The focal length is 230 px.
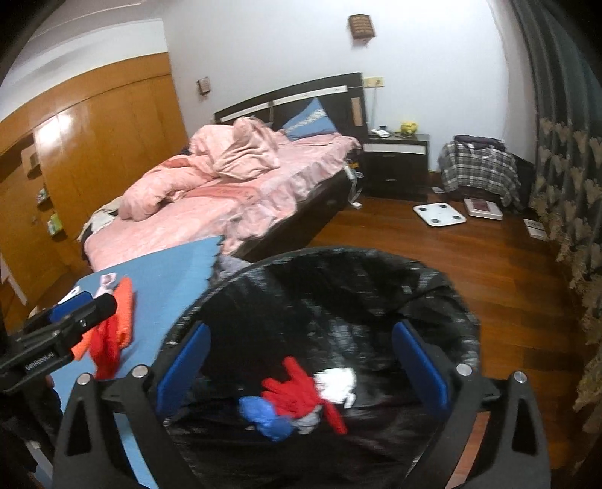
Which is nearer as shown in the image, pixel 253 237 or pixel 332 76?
pixel 253 237

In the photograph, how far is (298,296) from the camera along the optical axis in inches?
13.93

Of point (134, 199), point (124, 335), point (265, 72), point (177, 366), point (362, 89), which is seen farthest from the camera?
point (265, 72)

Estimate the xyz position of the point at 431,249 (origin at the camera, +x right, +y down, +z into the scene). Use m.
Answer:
(0.691, -0.041, 1.087)

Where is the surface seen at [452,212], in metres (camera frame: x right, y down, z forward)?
(1.025, -0.300, 1.307)

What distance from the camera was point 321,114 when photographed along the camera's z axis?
5.456ft

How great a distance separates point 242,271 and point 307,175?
3.389 ft

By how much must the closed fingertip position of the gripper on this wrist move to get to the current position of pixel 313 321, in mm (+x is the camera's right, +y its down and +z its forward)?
(19, 66, 230)

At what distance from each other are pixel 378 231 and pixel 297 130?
3.690 ft

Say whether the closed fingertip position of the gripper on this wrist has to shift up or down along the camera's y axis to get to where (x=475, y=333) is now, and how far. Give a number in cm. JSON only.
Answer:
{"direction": "down", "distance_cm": 3.2}

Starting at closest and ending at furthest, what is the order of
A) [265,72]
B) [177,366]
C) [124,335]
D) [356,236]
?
1. [177,366]
2. [124,335]
3. [356,236]
4. [265,72]

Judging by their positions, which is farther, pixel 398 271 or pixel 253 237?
pixel 253 237

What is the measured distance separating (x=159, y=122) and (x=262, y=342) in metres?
3.712

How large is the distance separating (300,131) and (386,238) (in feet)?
3.781

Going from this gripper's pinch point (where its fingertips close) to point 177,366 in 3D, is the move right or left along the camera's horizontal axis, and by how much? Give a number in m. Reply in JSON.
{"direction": "left", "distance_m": 0.051}

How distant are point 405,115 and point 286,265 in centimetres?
184.3

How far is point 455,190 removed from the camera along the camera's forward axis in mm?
1374

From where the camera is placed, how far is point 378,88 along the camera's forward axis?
145.4cm

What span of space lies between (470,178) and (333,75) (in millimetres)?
1421

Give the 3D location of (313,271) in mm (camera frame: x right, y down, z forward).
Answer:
(19, 21, 345)

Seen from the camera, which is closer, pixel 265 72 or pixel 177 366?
pixel 177 366

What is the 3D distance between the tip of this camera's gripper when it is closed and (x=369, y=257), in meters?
0.202

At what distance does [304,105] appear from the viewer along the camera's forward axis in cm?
182.5

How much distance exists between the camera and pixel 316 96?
1.714 meters

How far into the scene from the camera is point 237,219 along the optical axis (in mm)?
901

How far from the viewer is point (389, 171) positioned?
151.0 centimetres

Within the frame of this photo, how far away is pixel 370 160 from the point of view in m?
1.550
